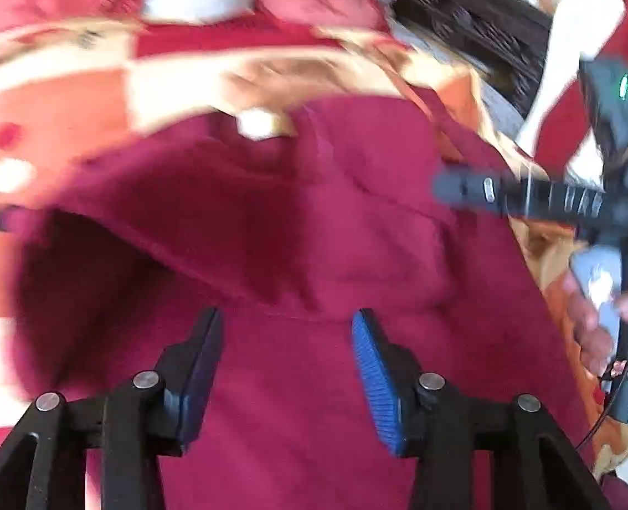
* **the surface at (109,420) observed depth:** 2.4 inches
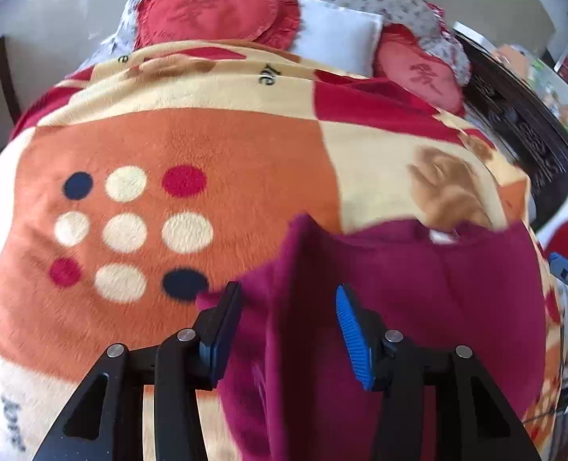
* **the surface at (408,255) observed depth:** 7.0 inches
